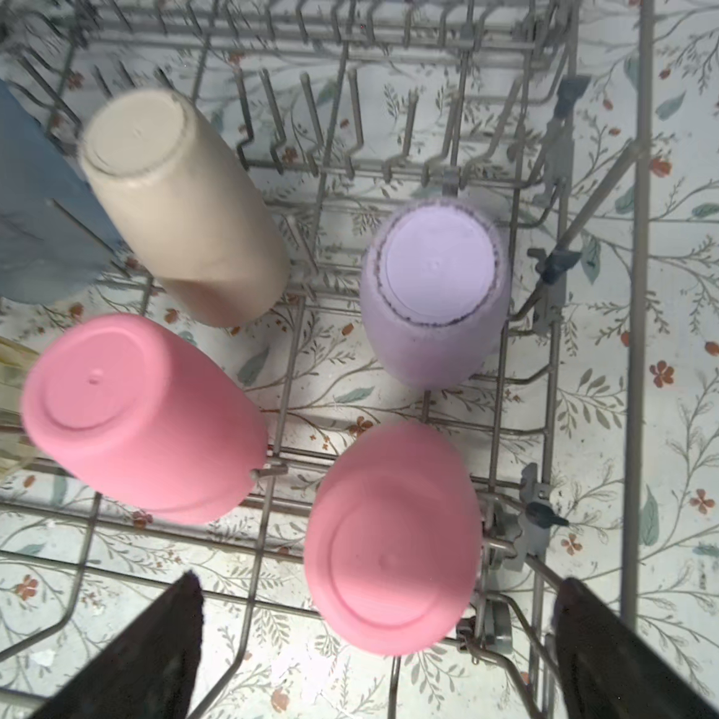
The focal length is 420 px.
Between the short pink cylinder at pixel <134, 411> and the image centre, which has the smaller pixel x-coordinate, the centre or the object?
the object
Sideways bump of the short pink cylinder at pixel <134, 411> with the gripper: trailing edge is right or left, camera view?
right
